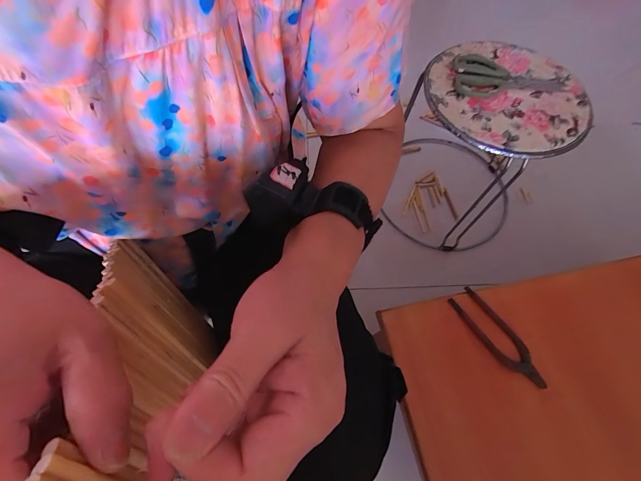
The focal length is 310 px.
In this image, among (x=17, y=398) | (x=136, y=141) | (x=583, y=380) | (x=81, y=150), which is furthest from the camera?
(x=583, y=380)

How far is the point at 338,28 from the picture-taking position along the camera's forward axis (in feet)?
0.674

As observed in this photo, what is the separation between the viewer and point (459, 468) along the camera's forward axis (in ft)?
1.219

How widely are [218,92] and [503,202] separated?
83.0cm

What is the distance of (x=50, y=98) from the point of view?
0.157m

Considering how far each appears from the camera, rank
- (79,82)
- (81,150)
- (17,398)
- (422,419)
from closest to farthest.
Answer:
1. (17,398)
2. (79,82)
3. (81,150)
4. (422,419)

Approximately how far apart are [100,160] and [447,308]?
1.444 ft

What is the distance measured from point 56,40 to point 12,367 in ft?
0.451

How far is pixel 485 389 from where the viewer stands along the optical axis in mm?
403

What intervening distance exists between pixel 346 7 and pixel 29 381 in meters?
0.251

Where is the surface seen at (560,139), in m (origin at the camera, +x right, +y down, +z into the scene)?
(0.392, -0.166, 0.505)

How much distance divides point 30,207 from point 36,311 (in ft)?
0.328

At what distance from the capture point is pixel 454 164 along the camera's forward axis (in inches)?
34.92

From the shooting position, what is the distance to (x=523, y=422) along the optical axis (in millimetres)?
391

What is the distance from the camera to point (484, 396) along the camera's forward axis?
1.315 ft

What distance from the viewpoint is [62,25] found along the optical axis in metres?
0.134

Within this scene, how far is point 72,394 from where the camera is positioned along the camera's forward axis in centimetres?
12.3

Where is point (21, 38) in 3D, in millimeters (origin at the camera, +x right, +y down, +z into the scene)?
(-128, -86, 132)

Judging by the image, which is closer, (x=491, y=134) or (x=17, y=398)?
(x=17, y=398)

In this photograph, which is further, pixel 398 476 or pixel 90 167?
pixel 398 476

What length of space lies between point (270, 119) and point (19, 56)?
0.147 meters

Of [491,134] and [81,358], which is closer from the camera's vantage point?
[81,358]

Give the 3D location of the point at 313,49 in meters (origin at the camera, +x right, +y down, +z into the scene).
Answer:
(-0.005, -0.136, 0.220)
